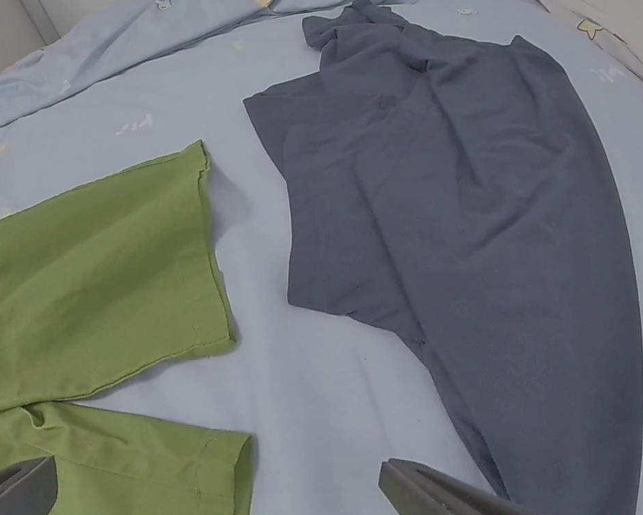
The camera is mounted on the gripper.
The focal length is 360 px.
Query: Quick one: depth of point (422, 225)?
A. 12.9 cm
B. 24.2 cm
Result: B
Query: Is point (135, 251) in excess of 30 cm from the lens?
A. Yes
B. No
Result: B
Query: Which is closest to the camera between point (477, 228) and point (492, 86)?
A. point (492, 86)
B. point (477, 228)
Result: B
